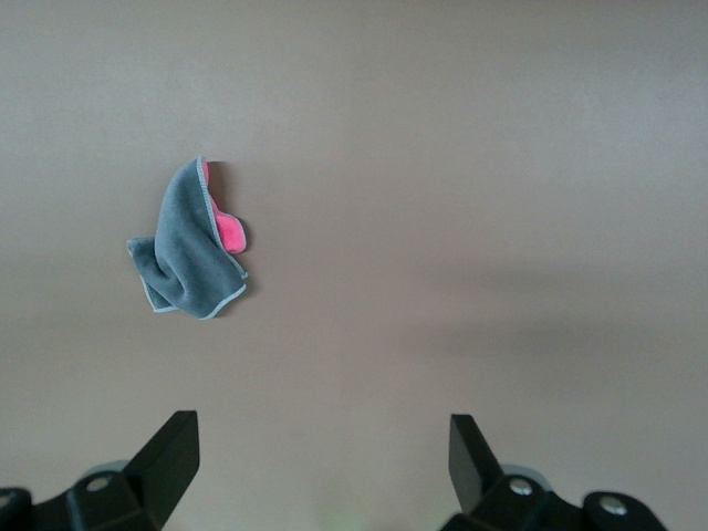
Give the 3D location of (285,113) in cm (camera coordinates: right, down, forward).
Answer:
(-8.9, -19.3, 53.5)

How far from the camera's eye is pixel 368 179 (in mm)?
551

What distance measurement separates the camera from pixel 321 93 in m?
0.529

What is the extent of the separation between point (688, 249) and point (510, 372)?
28.5cm

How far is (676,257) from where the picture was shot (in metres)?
0.565

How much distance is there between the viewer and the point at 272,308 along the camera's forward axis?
59.2cm

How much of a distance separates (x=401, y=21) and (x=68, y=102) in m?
0.427

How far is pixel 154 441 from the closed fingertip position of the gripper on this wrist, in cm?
6.3

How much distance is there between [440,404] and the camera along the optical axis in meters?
0.617

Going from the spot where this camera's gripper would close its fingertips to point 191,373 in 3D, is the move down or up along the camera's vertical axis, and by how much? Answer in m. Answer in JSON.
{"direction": "down", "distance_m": 0.093}

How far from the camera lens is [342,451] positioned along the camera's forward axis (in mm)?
637

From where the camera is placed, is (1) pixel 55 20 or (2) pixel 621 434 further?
(2) pixel 621 434

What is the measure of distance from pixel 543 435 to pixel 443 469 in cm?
15.7

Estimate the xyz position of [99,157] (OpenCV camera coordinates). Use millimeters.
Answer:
(-335, -142, 551)

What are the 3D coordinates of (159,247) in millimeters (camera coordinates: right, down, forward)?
(-249, -25, 539)

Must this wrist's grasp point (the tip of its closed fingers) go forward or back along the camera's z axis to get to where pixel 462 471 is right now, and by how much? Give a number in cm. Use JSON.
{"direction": "back", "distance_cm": 3.4}

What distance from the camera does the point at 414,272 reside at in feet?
1.889

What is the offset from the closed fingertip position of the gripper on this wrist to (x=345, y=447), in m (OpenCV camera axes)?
(-0.006, 0.209, 0.472)

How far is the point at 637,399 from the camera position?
0.610 meters

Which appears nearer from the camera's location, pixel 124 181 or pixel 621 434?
pixel 124 181

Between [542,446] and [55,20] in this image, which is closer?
[55,20]

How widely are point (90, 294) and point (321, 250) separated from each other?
1.084 ft

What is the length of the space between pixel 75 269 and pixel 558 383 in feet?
2.275

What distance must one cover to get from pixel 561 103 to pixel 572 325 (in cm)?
29.4

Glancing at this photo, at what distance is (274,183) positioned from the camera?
556mm
